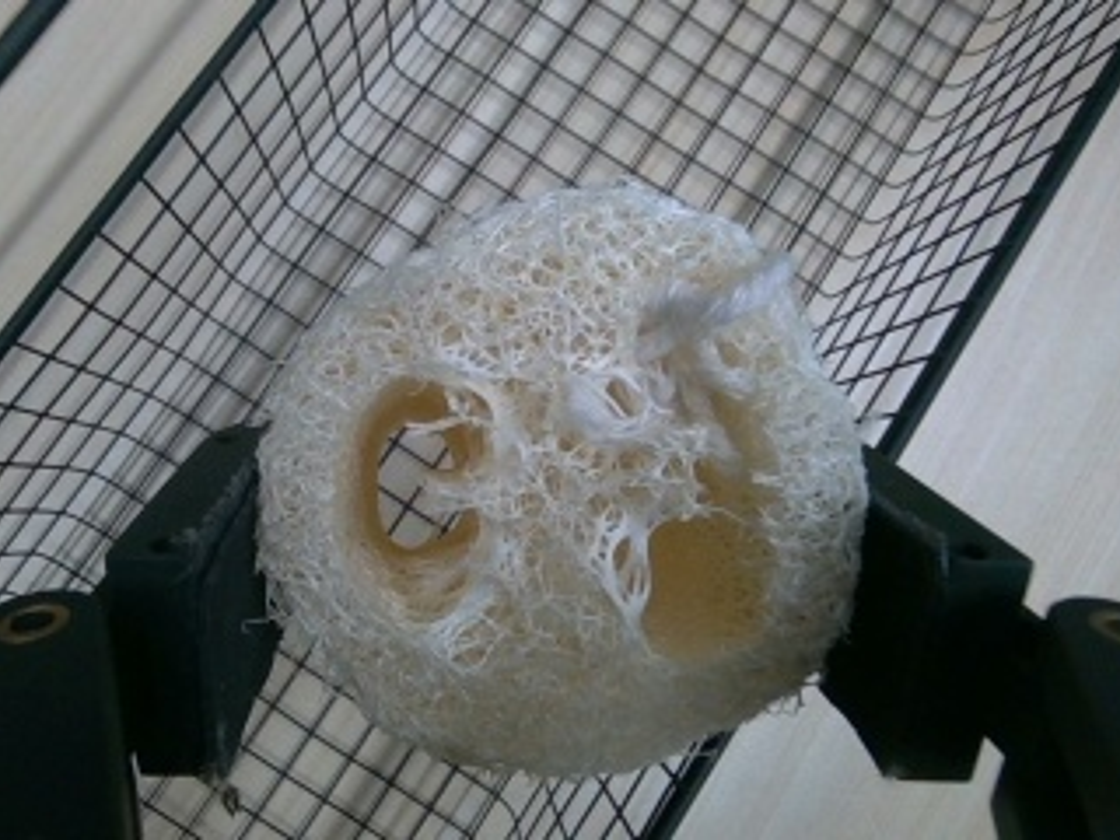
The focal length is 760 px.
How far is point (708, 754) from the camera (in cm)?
13.1
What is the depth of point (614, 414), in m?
0.075
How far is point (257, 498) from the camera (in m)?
0.083
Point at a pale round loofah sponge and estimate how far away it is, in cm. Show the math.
Position in the image: (558, 638)
Edge pixels: (276, 612), (824, 379)
Apparent span = √((824 − 276)² + (612 − 379)²) = 595 px
Actual span ≈ 6.3 cm
Depth = focal length × actual span ÷ apparent span = 760 × 6.3 ÷ 595 = 8.0 cm
